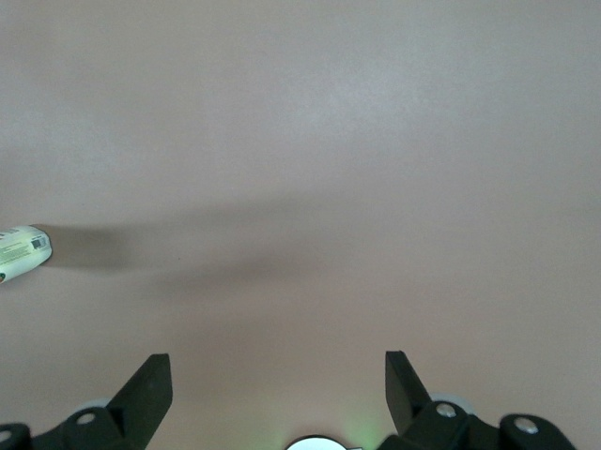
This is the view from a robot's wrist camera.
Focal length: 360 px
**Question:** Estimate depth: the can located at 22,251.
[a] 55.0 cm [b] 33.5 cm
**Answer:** [a]

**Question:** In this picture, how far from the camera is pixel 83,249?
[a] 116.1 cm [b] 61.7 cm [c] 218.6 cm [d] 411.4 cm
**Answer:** [b]

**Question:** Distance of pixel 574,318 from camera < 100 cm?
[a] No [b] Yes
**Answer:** [b]

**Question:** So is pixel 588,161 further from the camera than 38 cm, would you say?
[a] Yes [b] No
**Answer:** [a]

